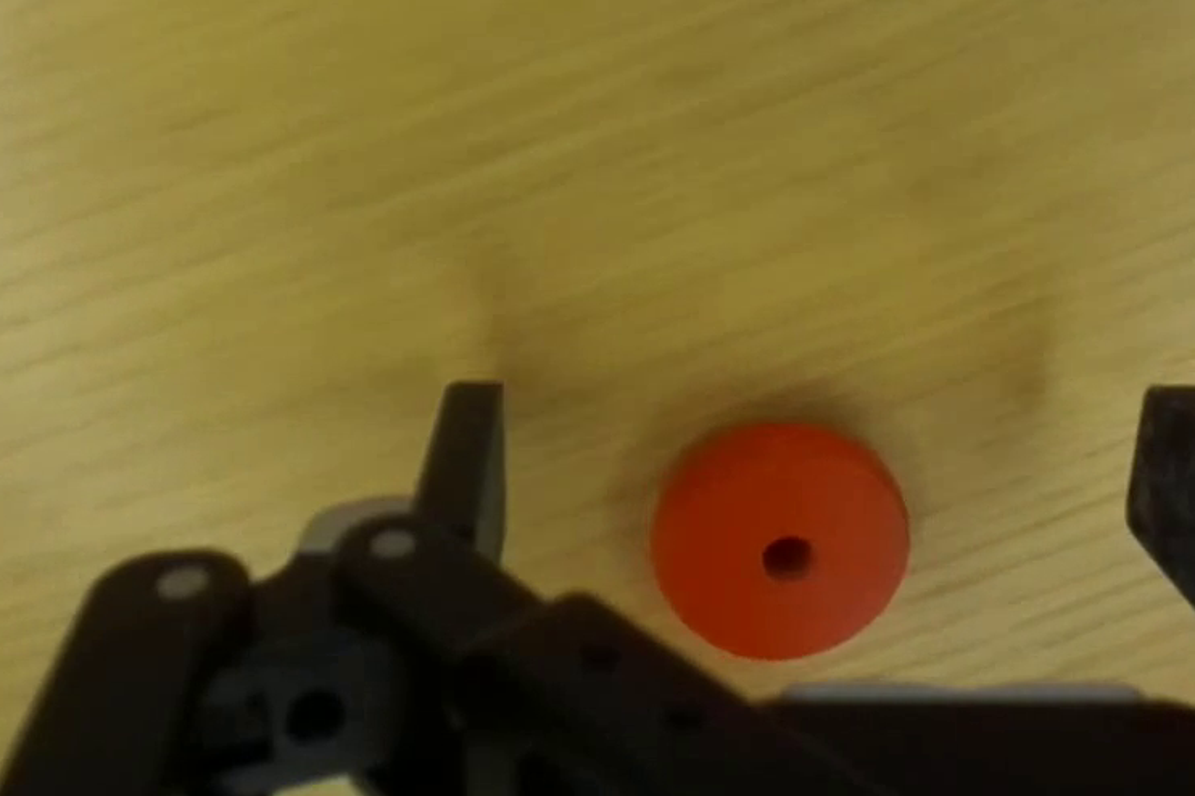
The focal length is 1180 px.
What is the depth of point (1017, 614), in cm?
18.8
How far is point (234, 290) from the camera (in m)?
0.164
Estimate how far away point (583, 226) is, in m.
0.164
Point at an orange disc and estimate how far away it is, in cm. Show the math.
Location: (778, 519)
Edges: (653, 541), (907, 541)
Apparent size = 907 - 653 = 254 px
True size ≈ 3.7 cm
Depth = focal length × true size / apparent size = 1180 × 3.7 / 254 = 17.2 cm
